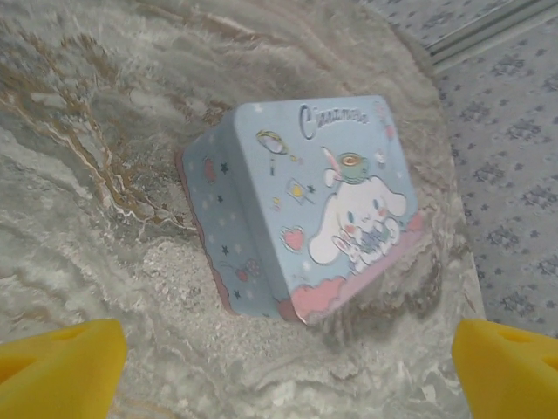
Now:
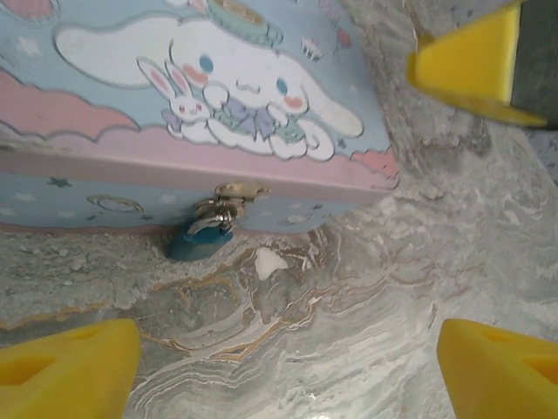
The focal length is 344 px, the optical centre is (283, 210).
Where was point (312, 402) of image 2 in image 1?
out of view
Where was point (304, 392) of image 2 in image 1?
out of view
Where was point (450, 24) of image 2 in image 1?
[446, 156]
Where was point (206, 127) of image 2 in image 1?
moved
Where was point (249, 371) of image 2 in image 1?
out of view
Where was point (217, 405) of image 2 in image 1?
out of view
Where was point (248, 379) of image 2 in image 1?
out of view
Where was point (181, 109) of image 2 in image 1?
moved
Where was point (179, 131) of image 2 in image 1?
moved
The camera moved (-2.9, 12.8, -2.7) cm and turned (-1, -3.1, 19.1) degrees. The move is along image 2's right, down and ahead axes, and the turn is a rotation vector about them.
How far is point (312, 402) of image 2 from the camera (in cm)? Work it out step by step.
Match in image 1: out of view, so can't triangulate
Depth by eye: about 18.2 cm
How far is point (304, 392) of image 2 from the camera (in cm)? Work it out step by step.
Match in image 1: out of view, so can't triangulate
Depth by eye: about 18.2 cm
